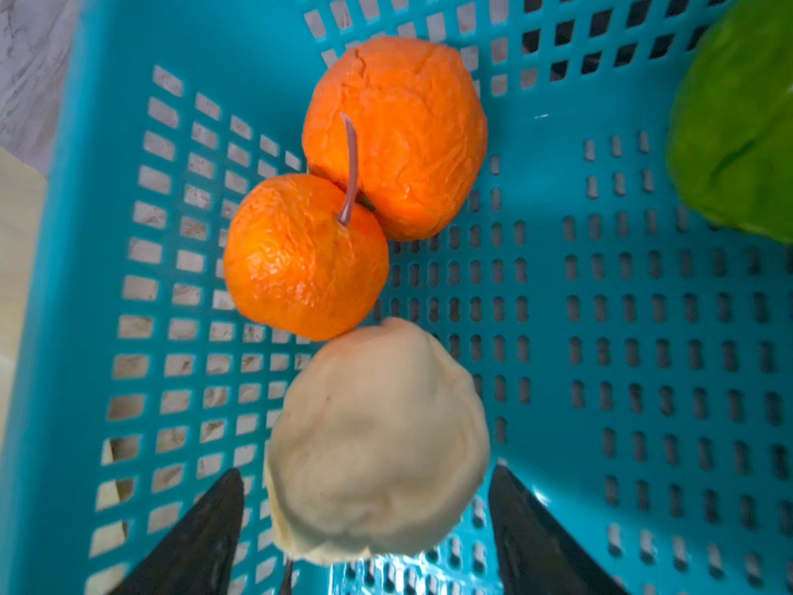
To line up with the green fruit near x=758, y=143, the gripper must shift right.
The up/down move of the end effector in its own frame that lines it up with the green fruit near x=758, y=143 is 8.2 centimetres up.
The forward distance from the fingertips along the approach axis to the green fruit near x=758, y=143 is 2.6 centimetres.
